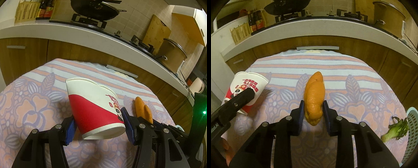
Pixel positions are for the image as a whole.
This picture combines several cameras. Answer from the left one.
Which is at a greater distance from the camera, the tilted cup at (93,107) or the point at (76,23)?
the point at (76,23)
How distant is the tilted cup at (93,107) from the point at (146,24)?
about 98 centimeters
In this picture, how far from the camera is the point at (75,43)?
about 23 centimeters
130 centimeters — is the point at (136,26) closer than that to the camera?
yes
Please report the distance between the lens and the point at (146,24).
about 66 centimeters
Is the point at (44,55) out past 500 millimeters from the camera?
no
